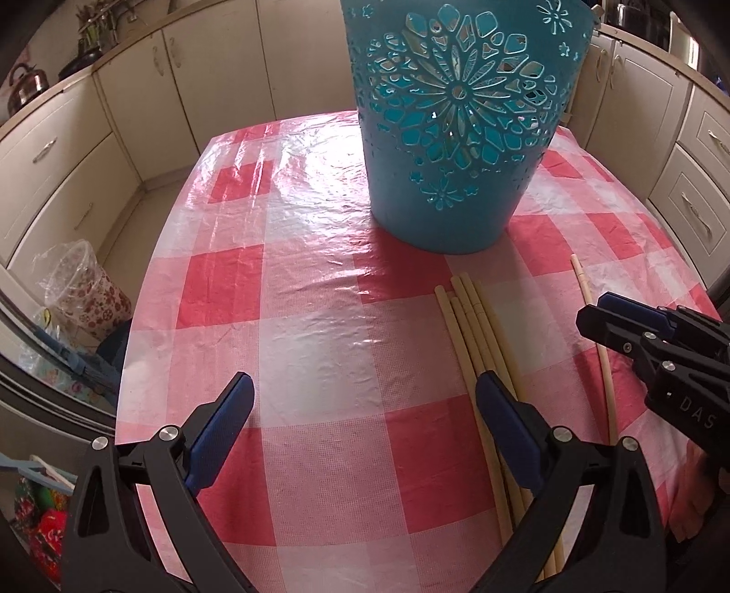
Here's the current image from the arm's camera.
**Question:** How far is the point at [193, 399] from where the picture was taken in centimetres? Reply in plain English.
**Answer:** I'd estimate 11.4cm.

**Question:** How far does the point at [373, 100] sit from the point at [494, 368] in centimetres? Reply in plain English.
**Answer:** That's roughly 13.9cm.

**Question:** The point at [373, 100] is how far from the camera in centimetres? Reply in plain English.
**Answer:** The camera is 10.6cm from the point at [373, 100].

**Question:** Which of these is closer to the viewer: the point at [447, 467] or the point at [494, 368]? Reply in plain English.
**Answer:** The point at [447, 467] is closer to the camera.

